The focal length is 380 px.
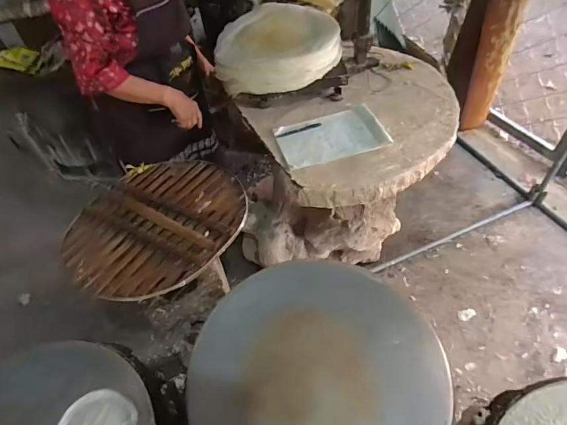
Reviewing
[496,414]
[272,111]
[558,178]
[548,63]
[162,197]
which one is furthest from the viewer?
[548,63]

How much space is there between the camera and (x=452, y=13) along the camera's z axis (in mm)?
2466

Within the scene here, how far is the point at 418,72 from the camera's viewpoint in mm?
1318

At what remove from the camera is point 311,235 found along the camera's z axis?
1376mm

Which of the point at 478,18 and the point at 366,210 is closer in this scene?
the point at 366,210

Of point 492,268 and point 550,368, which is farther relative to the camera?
point 492,268

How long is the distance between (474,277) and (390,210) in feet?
1.88

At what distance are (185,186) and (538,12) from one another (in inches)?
89.42

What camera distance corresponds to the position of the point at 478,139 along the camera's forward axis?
2162mm

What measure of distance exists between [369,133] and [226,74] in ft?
1.48

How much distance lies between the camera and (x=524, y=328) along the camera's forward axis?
1430 mm

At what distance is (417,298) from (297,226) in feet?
1.96

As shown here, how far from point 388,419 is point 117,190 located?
30.21 inches

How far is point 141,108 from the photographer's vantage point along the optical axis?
1.18 m

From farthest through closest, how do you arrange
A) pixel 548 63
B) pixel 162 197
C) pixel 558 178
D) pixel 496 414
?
1. pixel 548 63
2. pixel 558 178
3. pixel 162 197
4. pixel 496 414

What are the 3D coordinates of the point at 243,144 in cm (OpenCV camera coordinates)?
(-23.6, -39.6, 224.8)

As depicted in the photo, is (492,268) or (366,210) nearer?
(366,210)

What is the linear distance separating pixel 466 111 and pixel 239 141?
51.34 inches

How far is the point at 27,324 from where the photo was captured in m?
1.68

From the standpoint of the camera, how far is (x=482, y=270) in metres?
1.60

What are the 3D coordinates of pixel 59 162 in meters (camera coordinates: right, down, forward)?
(-1.204, -0.272, 2.066)

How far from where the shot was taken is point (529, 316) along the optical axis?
4.791 ft

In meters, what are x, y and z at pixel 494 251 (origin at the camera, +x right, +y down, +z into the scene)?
(0.906, 0.166, 1.650)
